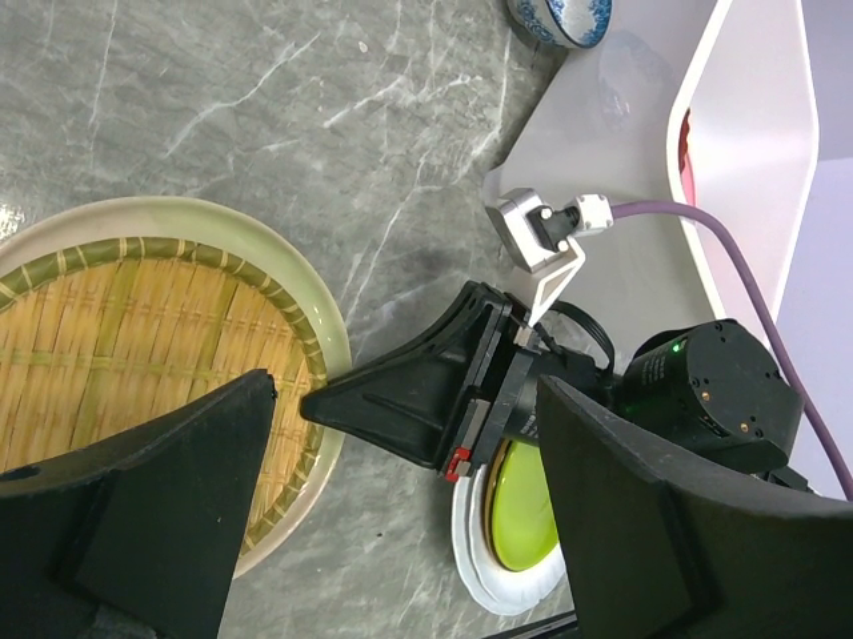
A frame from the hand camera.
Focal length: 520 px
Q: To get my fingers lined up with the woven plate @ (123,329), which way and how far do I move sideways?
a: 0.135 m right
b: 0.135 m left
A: b
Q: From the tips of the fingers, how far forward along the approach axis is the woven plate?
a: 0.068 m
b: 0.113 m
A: a
